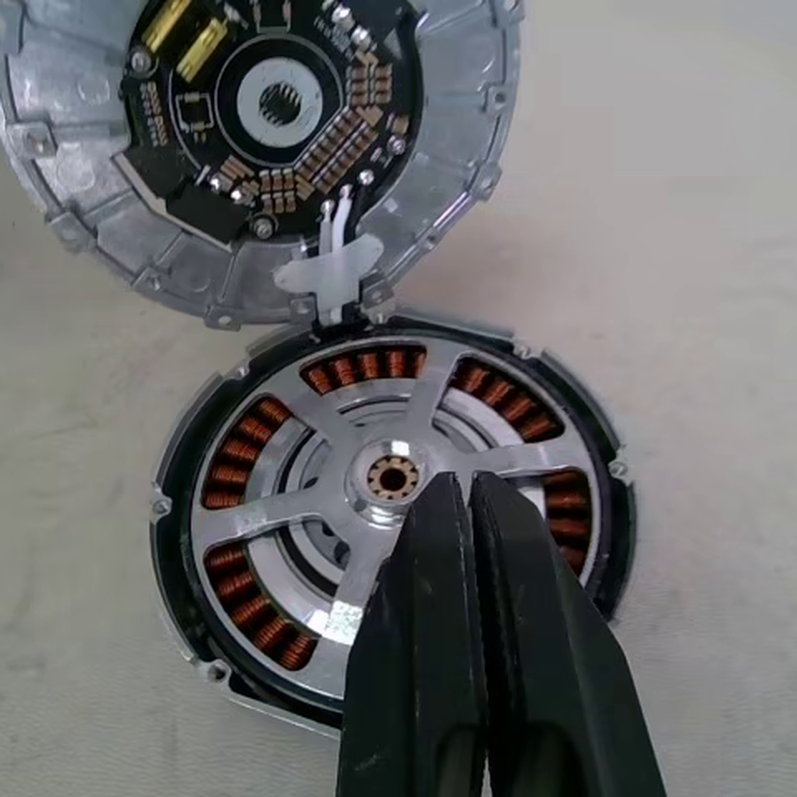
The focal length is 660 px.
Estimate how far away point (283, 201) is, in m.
0.128
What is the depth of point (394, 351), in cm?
14.5
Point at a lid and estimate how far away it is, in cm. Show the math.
Position in the image: (259, 158)
Opposite edges: (12, 164), (497, 164)
Size in pixels = 497 - 12 = 485 px
Actual size ~ 8.8 cm
Distance from the camera = focal length * actual size / size in pixels = 660 * 8.8 / 485 = 12.0 cm
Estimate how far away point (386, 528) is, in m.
0.117
